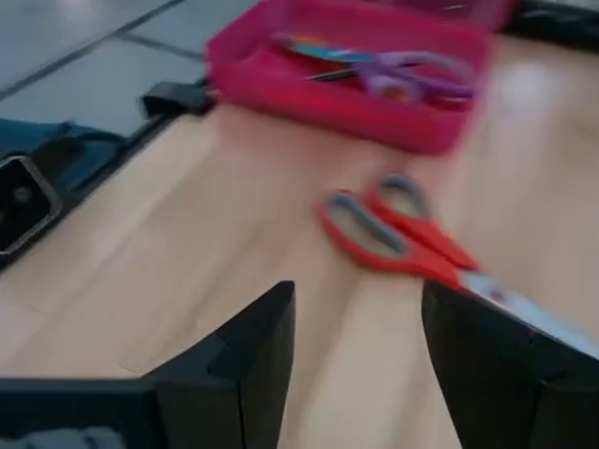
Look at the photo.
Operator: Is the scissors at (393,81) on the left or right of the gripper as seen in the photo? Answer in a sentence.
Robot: With the gripper as reference, the scissors at (393,81) sits to the right.
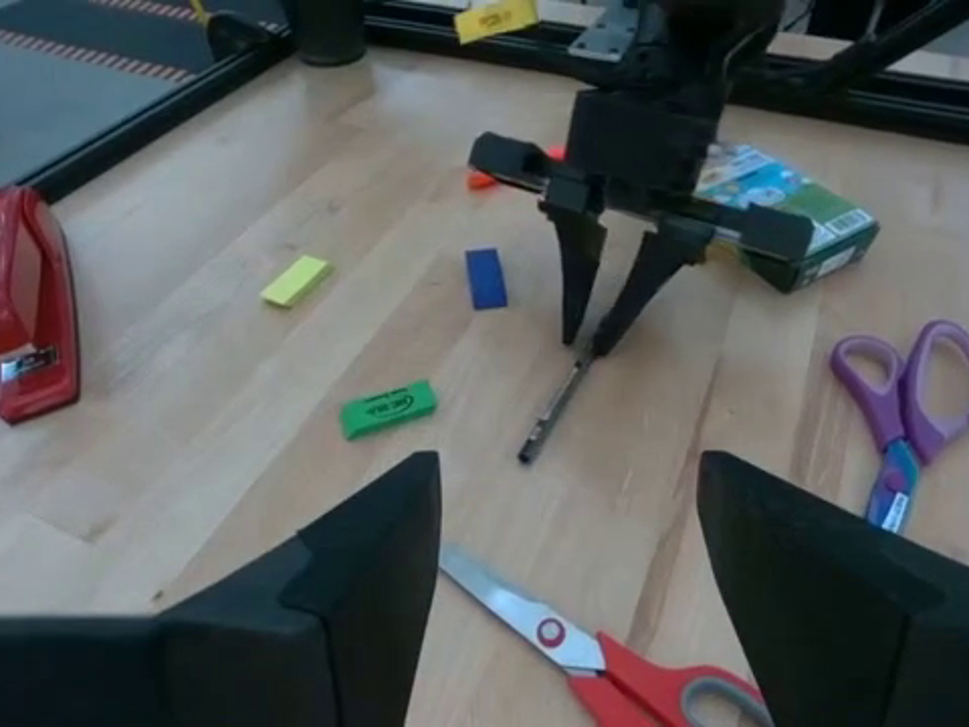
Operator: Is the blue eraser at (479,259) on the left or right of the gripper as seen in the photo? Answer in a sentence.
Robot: With the gripper as reference, the blue eraser at (479,259) sits to the left.
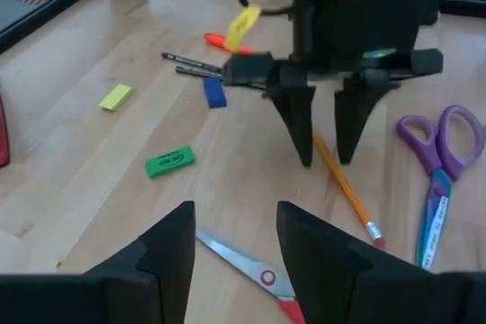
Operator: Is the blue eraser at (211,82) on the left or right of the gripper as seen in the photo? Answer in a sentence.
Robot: With the gripper as reference, the blue eraser at (211,82) sits to the left.
